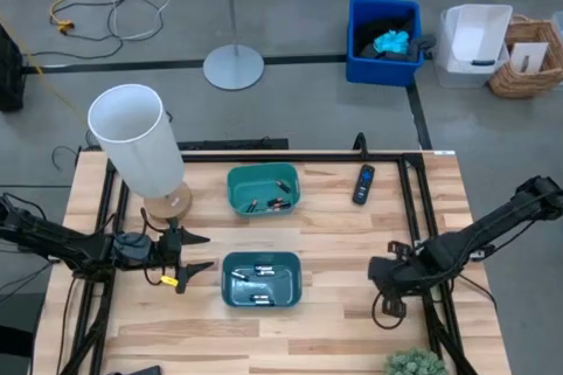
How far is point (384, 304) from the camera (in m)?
0.857
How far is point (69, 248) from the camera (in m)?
0.791
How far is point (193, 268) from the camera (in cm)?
87.5
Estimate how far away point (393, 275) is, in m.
0.758
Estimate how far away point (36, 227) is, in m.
0.747
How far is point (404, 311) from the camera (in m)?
0.848
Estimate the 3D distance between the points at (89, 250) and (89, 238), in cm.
2.6
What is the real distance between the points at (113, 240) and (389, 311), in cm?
64.6
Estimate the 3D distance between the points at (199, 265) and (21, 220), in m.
0.377
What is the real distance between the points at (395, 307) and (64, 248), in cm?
74.2
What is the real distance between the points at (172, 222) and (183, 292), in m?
0.171
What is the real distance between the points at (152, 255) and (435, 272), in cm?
60.4
